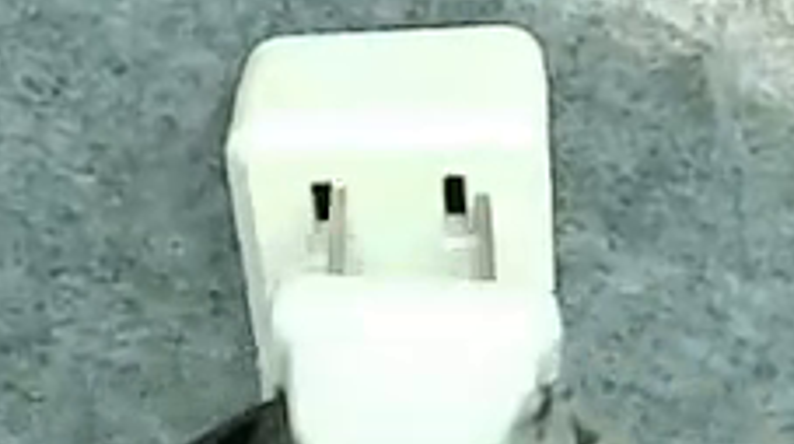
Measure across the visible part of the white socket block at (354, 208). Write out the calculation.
Actual size: about 2.8 cm
Edge pixels: (236, 217), (550, 195)
Size in pixels = sqrt((550 - 236)^2 + (217 - 195)^2) = 315 px
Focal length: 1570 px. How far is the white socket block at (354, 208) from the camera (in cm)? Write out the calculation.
Distance = focal length * actual size / size in pixels = 1570 * 2.8 / 315 = 14.0 cm
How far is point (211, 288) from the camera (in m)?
0.17
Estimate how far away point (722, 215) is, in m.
0.16
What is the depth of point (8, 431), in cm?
18.4
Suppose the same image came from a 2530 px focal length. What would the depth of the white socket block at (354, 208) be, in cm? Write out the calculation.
Distance = focal length * actual size / size in pixels = 2530 * 2.8 / 315 = 22.5 cm
